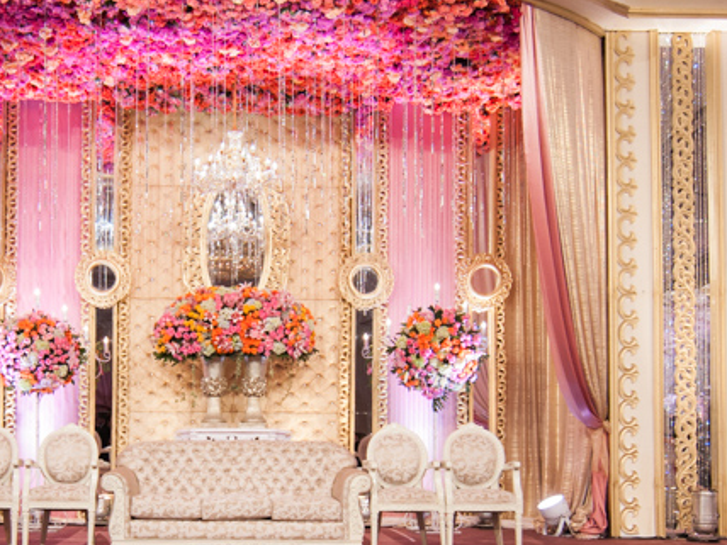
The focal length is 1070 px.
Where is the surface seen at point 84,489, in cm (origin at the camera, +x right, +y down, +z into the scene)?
(-174, 135, 642)

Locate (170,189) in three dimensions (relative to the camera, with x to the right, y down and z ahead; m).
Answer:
(-1.64, -0.70, 8.95)

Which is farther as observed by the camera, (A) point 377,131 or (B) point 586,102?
(A) point 377,131

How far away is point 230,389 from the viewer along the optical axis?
28.0 ft

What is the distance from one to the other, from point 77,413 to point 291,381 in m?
1.79

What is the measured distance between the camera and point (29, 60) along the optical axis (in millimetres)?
7831

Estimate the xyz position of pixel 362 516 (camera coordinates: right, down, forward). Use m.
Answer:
(-0.02, 1.51, 6.56)

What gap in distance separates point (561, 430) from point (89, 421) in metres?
3.78

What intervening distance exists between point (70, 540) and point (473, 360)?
337 centimetres

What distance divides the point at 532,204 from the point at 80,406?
3.91 m

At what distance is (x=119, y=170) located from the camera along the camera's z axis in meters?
8.87

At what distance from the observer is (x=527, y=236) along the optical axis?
9.06 meters

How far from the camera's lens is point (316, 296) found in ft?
29.6

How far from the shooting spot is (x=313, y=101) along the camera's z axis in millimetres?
8988

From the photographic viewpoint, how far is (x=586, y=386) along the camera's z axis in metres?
7.43

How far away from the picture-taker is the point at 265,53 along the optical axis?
793cm

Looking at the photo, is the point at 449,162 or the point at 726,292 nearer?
the point at 726,292

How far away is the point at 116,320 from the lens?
342 inches

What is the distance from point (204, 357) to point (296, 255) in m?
1.25

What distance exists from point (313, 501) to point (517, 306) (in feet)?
10.8

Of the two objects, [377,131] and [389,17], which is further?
[377,131]
